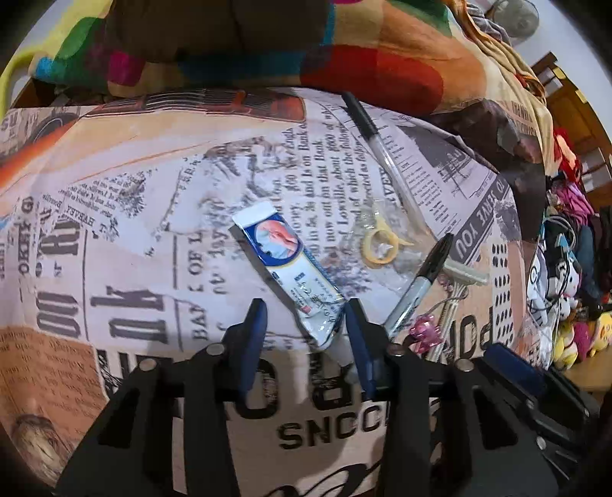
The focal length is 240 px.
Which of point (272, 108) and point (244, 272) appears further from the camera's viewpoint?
point (272, 108)

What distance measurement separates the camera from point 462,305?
6.33 inches

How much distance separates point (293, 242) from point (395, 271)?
0.07m

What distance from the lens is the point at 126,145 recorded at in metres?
0.12

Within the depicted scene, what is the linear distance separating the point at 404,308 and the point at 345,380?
0.06m

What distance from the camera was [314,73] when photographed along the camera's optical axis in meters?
0.21

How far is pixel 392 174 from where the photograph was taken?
164 mm

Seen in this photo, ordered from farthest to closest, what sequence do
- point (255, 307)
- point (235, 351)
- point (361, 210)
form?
point (361, 210)
point (255, 307)
point (235, 351)

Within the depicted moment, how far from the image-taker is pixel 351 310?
108mm

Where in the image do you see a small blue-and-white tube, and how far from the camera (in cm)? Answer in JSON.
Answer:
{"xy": [295, 275], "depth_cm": 12.5}

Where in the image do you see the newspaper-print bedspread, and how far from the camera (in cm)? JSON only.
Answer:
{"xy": [115, 237], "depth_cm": 11.3}

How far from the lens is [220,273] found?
124 mm

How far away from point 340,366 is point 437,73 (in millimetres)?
325

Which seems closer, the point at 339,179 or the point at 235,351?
the point at 235,351

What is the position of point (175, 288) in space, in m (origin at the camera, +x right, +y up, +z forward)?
(-0.074, -0.024, 0.117)

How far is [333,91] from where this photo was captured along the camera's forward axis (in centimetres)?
22.6

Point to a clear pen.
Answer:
(383, 153)

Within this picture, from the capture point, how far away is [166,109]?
0.451 feet

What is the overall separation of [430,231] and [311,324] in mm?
114

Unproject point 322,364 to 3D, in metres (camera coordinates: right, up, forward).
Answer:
(0.009, -0.070, 0.126)
